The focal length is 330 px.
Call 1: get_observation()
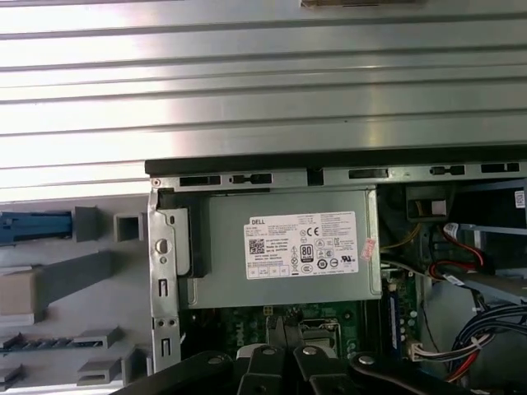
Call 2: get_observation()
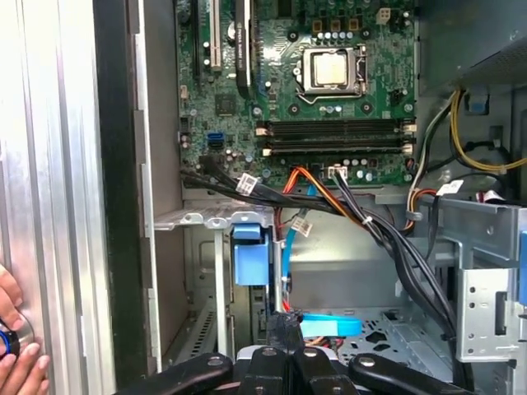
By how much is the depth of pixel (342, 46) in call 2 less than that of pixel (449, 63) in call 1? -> 6.1 cm
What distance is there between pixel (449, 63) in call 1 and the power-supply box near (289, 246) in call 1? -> 33.1 cm
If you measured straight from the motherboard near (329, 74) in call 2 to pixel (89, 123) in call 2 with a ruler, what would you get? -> 26.7 cm
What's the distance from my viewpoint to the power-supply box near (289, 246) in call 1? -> 22.3 cm
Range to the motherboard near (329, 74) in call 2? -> 32.9 cm
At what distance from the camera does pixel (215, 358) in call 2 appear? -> 11.1 cm
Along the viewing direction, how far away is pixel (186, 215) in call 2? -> 20.7 cm
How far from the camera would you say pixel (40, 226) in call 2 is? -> 37.0 cm
